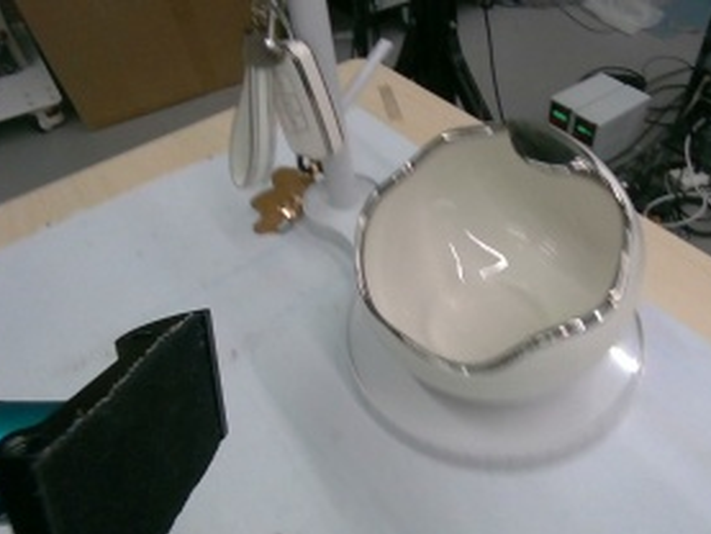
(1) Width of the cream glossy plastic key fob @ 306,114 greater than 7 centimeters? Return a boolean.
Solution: False
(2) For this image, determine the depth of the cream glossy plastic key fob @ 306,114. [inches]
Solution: It's 12.5 inches away.
